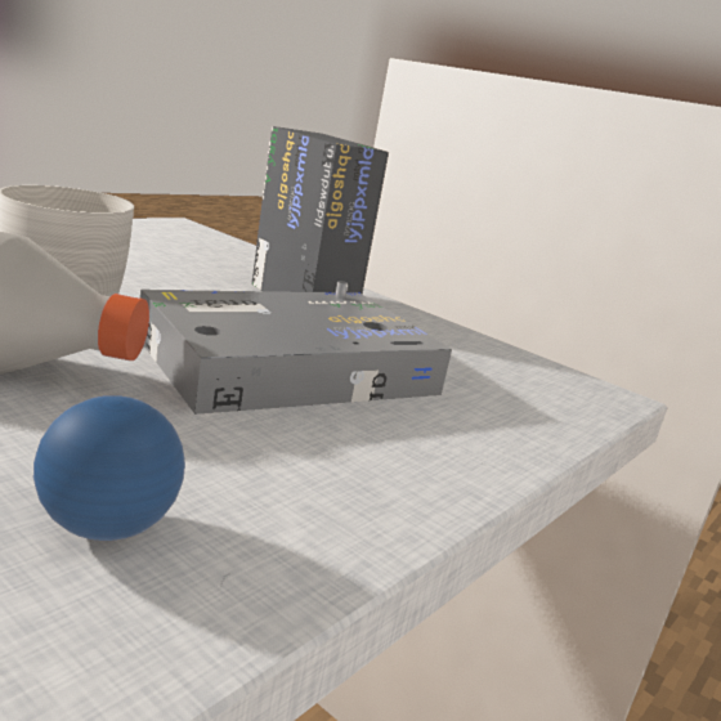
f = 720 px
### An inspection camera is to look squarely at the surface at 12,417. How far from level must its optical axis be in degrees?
90

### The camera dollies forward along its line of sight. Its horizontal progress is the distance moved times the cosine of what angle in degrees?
20

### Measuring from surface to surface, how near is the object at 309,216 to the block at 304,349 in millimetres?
25

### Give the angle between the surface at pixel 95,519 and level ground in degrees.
77

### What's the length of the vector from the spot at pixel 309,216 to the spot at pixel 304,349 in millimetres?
161

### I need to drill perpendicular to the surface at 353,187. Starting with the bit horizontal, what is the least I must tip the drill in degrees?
0

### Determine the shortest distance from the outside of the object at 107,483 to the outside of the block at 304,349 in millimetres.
74

